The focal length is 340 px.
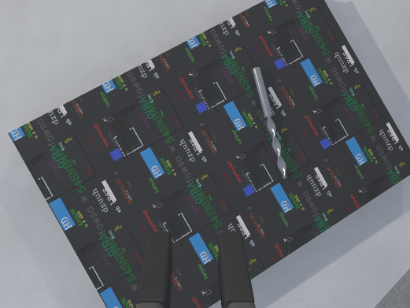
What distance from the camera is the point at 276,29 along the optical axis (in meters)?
0.24

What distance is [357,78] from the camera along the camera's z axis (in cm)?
24.5

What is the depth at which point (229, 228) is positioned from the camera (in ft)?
0.74

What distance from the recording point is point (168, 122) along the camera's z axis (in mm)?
222

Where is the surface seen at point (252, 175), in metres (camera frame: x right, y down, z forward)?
(0.032, 0.014, 0.230)

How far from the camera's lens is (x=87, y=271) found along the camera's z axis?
21.1 cm

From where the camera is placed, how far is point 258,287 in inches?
9.70

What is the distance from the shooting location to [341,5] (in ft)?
0.87

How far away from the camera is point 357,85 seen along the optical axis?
245mm

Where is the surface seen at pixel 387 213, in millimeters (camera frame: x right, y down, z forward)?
(137, 45, 264)

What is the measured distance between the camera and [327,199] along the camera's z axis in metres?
0.24
